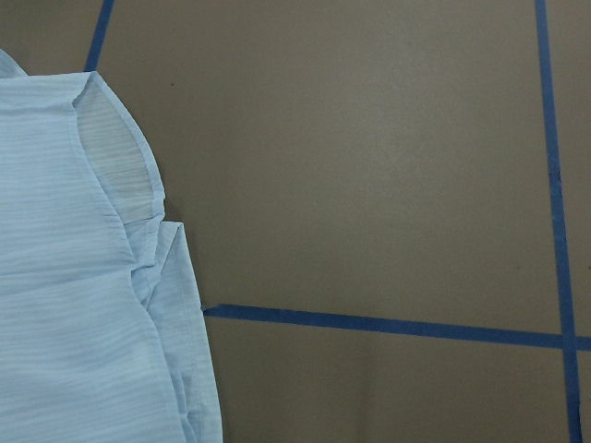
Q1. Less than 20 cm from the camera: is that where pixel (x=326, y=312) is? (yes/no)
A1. No

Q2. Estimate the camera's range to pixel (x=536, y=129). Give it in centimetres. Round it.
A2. About 36 cm

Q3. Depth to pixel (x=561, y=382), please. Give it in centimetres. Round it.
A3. About 30 cm

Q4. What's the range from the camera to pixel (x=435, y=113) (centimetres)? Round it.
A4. About 36 cm

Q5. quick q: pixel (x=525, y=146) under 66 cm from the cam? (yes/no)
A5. Yes

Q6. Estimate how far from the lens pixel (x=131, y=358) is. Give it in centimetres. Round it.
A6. About 30 cm

